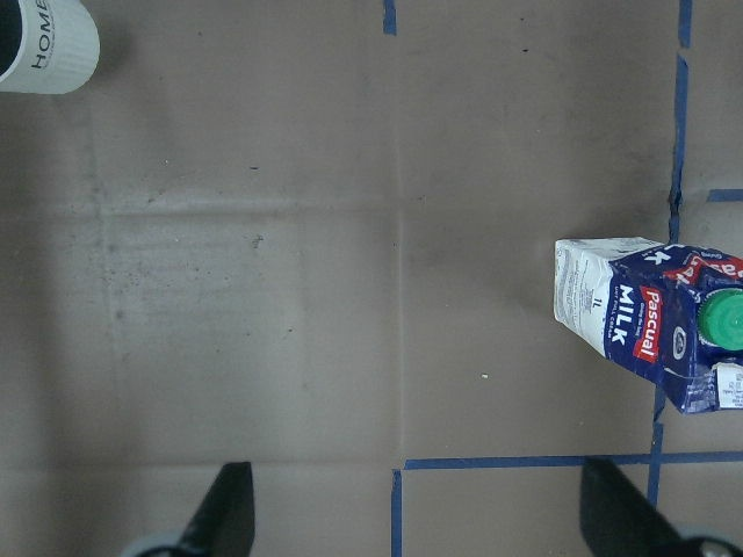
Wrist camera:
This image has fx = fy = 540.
Would moving the cup a bit to the right, as the camera sees it, bring it sideways closer to the green cap at pixel [721, 312]? yes
Using pixel coordinates with the origin at the top-left corner, does the green cap at pixel [721, 312] have a smaller x value than the cup? no
